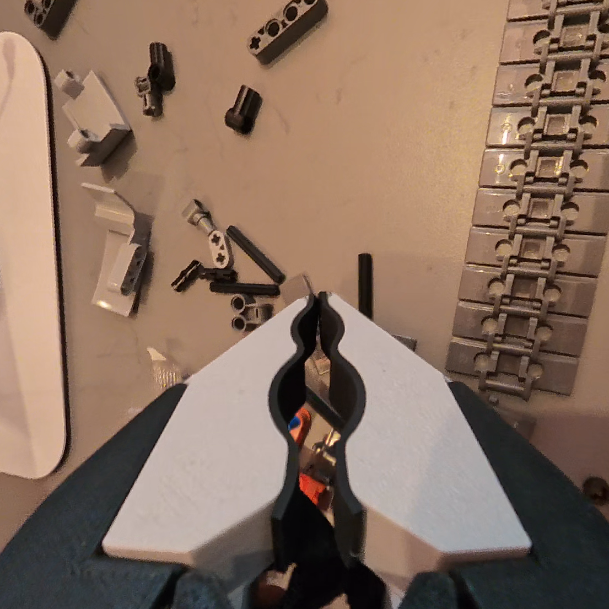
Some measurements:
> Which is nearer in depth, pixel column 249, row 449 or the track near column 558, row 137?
Pixel column 249, row 449.
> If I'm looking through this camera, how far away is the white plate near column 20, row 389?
24.0 centimeters.
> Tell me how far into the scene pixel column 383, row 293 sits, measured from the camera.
16.1 centimeters.
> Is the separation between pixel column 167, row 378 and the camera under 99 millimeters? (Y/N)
N.
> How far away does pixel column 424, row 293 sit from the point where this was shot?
15.4 centimeters.
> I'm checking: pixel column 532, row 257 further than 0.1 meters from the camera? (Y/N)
Y.
